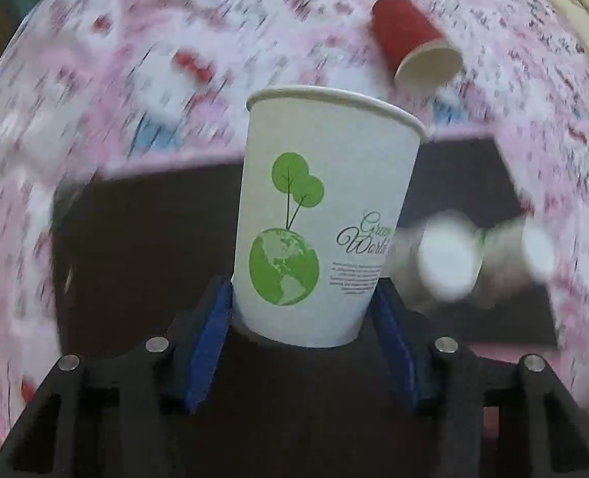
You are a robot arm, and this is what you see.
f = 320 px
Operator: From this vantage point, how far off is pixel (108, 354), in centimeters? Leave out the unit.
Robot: 21.1
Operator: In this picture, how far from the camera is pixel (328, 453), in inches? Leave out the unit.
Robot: 8.5
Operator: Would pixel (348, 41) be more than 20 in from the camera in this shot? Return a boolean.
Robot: false
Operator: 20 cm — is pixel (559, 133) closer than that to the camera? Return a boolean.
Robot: false
